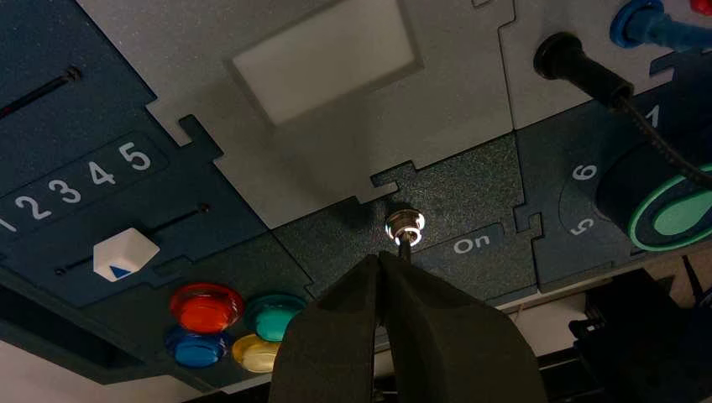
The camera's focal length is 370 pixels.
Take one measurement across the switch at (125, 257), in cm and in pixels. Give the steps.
Real size: about 1.6 cm
Opposite edges: (114, 235), (133, 273)
Size in the image = sqrt((133 - 114)^2 + (273 - 235)^2) = 42 px
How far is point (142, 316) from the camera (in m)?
0.171
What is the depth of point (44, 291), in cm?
15.4
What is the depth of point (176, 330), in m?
0.178
